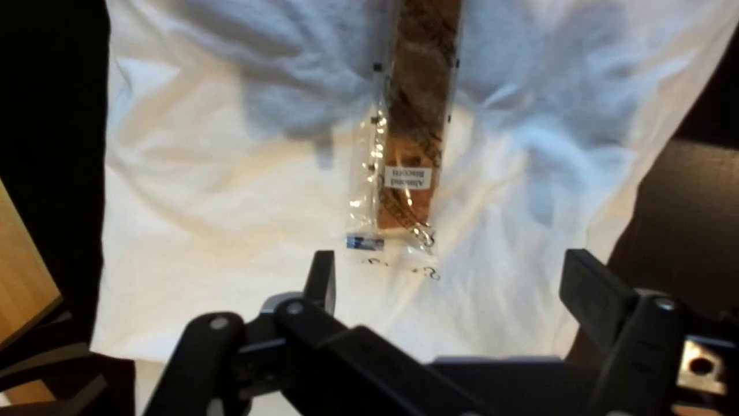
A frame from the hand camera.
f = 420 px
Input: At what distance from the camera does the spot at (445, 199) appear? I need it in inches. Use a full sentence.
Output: The spot at (445, 199) lies at roughly 8.1 in from the camera.
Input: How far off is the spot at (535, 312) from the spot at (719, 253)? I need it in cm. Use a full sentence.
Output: The 3D distance between the spot at (719, 253) and the spot at (535, 312) comes to 11.8 cm.
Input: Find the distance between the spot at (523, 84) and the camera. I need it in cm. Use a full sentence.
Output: The estimated depth of the spot at (523, 84) from the camera is 17.9 cm.
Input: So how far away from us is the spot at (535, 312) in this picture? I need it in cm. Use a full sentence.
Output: The spot at (535, 312) is at a depth of 20.7 cm.
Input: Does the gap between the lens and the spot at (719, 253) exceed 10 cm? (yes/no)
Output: yes
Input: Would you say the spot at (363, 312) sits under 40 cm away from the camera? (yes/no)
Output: yes
